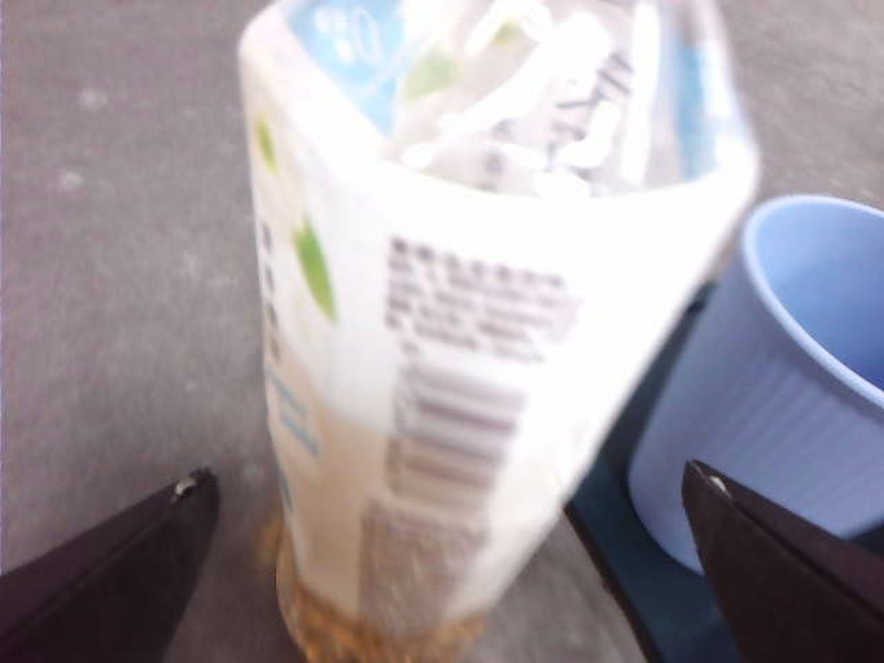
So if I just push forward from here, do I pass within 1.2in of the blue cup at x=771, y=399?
no
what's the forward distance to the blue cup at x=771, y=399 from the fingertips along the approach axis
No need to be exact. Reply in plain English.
Along the tool axis, the blue cup at x=771, y=399 sits beyond the tool tip by 3cm.
